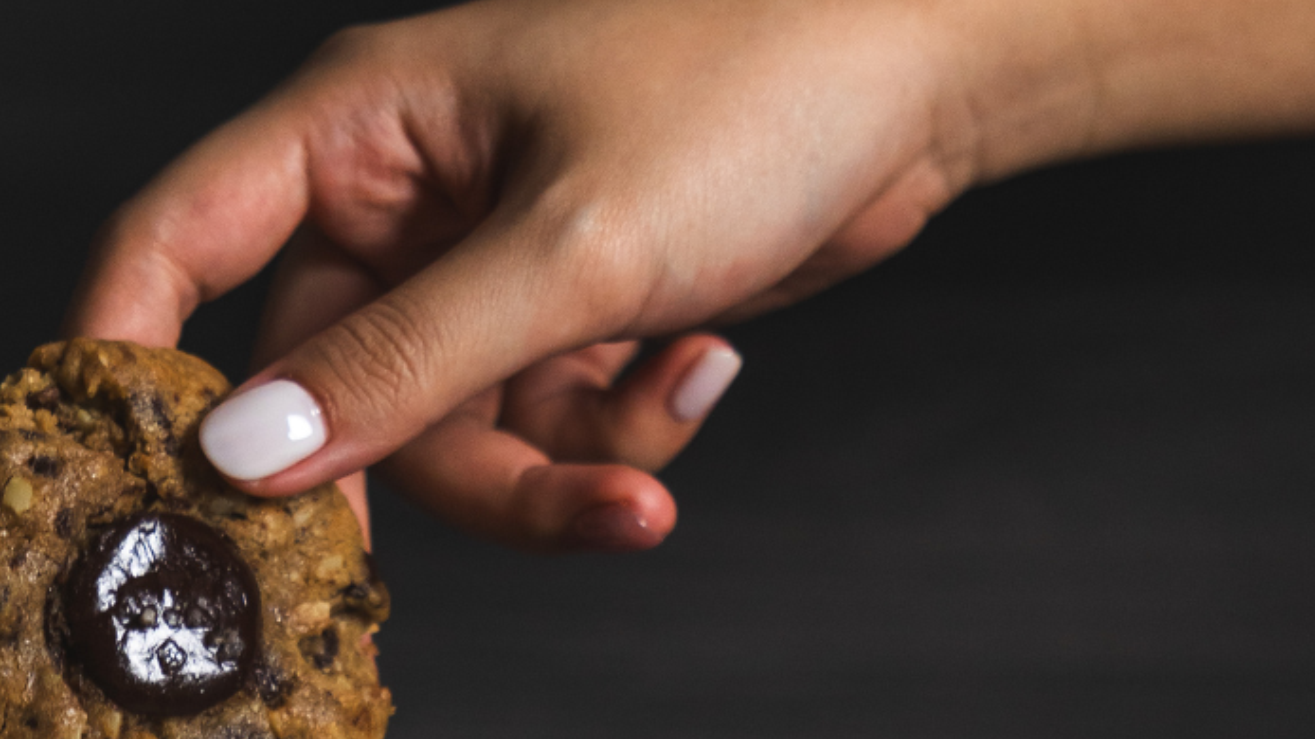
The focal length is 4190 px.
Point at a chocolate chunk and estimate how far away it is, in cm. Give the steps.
Location: (160, 614)
Opposite edges: (71, 567), (252, 662)
Apparent span = √((252 − 71)² + (662 − 567)²) = 204 px
Real span ≈ 3.0 cm
Distance from the camera = focal length × real span / apparent span = 4190 × 3.0 / 204 = 61.6 cm
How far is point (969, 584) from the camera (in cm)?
90.2
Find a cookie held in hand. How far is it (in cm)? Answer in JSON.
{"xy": [114, 643], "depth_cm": 60.4}
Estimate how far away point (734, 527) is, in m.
0.91
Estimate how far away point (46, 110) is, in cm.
90.5
